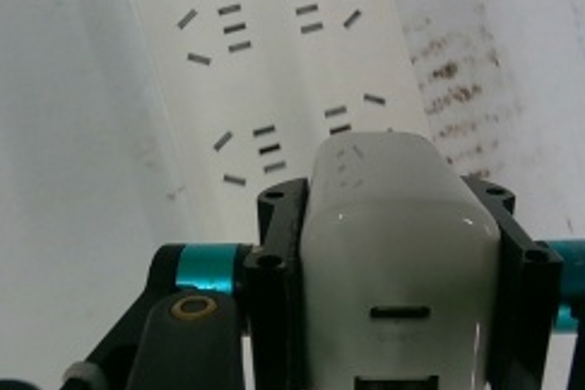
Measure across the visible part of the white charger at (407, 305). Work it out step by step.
Actual size ≈ 3.0 cm
Endpoints: (304, 305), (492, 305)
Size in the image = 492 - 304 = 188 px
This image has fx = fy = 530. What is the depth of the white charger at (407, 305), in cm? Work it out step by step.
Distance from the camera = focal length · actual size / size in the image = 530 · 3.0 / 188 = 8.5 cm
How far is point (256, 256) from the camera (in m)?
0.08
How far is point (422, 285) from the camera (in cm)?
8.1
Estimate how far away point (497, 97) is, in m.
0.21
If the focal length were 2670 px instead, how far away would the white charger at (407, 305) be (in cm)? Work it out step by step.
Distance from the camera = focal length · actual size / size in the image = 2670 · 3.0 / 188 = 42.6 cm
